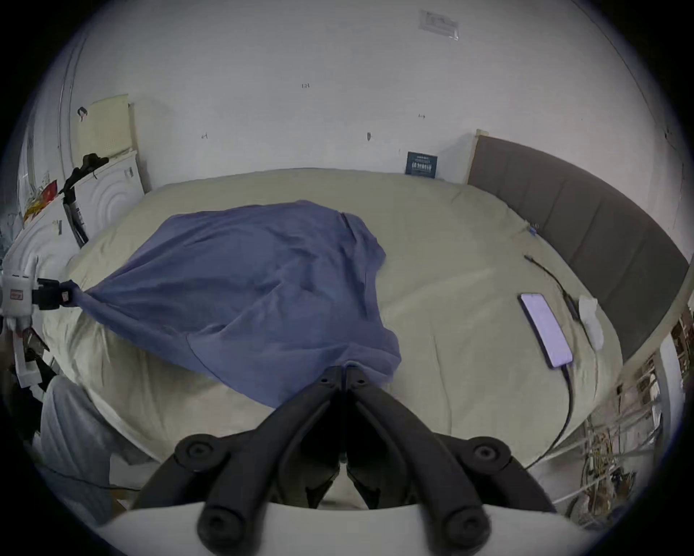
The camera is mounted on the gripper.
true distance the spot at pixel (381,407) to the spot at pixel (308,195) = 63.0cm
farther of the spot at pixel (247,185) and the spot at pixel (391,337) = the spot at pixel (247,185)
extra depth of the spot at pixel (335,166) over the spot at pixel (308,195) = 41.8cm
